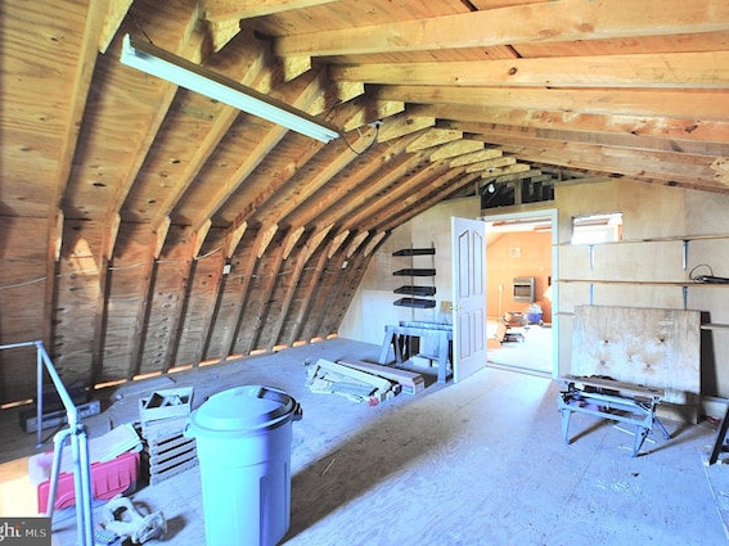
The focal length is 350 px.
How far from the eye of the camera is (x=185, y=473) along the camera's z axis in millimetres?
2858

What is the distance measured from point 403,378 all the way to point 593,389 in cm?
212

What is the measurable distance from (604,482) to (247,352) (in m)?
5.11

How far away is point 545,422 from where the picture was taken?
11.5 feet

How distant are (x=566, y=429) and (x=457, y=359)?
5.53ft

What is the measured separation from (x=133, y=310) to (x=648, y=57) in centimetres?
501

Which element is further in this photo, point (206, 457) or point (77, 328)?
point (77, 328)

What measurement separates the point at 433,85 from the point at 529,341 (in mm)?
6094

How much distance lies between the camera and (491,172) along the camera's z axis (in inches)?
188

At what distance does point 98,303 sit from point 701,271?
6.44m

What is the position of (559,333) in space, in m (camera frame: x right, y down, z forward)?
(2.59, 0.80, 4.53)

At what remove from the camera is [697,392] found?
11.1ft

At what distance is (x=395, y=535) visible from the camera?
7.03ft

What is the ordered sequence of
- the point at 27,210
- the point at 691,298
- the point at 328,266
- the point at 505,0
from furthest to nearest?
the point at 328,266
the point at 691,298
the point at 27,210
the point at 505,0

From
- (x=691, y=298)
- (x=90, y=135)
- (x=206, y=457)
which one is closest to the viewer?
(x=206, y=457)

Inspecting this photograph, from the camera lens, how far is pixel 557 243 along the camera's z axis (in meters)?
4.47

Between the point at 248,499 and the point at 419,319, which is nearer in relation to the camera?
the point at 248,499

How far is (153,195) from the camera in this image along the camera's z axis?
324 centimetres

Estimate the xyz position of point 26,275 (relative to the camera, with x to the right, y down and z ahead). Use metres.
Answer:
(-3.16, 0.02, 3.35)

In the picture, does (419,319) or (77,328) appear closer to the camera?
(77,328)

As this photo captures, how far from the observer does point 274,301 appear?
18.3 feet

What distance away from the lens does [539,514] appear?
2.27 metres

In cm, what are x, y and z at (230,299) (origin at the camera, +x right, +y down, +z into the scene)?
(-188, 38, 498)
